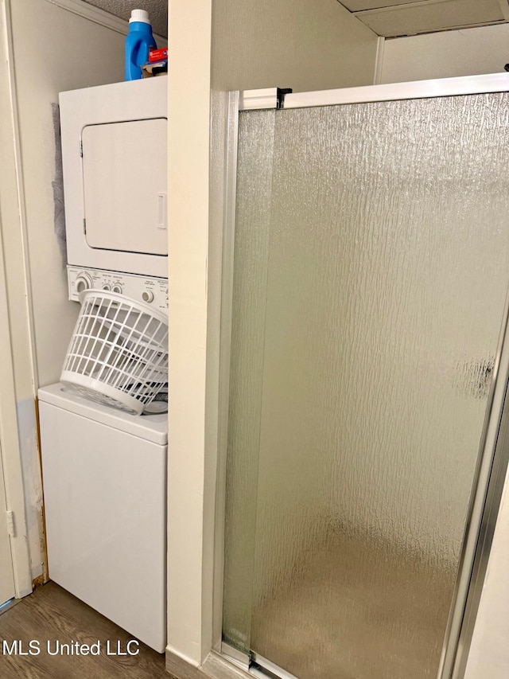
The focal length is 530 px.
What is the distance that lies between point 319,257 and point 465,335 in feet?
1.30

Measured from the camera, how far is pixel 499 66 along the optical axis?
5.82 ft

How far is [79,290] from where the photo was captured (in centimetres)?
191

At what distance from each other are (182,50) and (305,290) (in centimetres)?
66

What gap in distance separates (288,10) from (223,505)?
4.72 ft

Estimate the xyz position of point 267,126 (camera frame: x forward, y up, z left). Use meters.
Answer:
(1.32, 0.54, -0.03)

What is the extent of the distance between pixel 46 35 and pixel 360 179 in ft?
4.08

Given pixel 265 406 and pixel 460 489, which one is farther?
pixel 265 406

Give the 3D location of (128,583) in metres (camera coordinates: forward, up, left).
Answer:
(1.77, -0.82, 0.43)

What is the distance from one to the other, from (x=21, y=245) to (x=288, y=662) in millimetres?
1588

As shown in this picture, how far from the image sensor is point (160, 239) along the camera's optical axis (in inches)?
64.3

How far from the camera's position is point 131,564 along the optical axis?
1748 mm

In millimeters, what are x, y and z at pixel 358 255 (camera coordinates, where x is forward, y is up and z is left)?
(1249, 201, -247)

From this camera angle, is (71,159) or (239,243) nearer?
(239,243)

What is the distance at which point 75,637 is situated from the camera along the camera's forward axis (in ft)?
6.09

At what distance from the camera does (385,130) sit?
3.80ft

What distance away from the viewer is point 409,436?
1251 mm

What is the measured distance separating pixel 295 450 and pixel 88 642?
3.58ft

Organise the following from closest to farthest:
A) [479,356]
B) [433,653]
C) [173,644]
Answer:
[479,356] < [433,653] < [173,644]

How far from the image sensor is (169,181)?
4.54 ft

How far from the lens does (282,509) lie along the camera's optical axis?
1520mm

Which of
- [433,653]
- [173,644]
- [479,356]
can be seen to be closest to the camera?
[479,356]

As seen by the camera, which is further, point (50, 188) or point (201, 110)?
point (50, 188)
